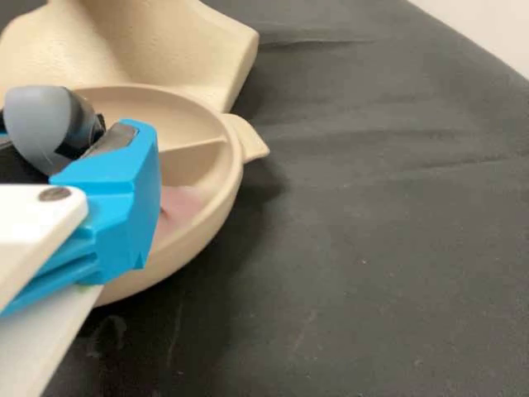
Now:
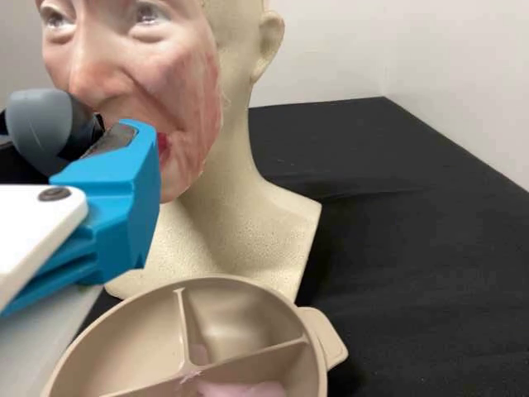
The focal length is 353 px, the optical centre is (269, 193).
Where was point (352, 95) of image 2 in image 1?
out of view
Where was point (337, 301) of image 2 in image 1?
[265, 129]
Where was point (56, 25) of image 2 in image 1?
out of view
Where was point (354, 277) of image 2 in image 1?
[285, 111]
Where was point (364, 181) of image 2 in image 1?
[306, 32]
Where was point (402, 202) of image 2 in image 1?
[343, 52]
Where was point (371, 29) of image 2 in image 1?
out of view
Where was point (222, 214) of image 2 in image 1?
[131, 10]
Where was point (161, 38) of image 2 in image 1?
out of view
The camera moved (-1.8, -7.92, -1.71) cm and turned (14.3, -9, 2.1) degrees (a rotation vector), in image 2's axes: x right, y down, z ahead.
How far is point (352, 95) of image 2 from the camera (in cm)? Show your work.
Same point in image 1: out of view, so can't triangulate
Depth ≈ 92.8 cm
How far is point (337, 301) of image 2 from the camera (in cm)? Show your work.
Same point in image 1: (265, 129)
Lens distortion: small
Corrected for the turn = (265, 129) rotated by (-14.3, 9, -2.1) degrees = (320, 217)
Disparity in y = 217 − 301 = -84 px
Pixels from centre = 217 − 193 = 24 px
Depth = (focal length × move down − pixels from centre × move ahead) / disparity = (353 × (-7.92) − 24 × (-1.71)) / (-84) = (-2795.76 − (-41.04)) / (-84) = -2754.72 / (-84) = 32.8 cm
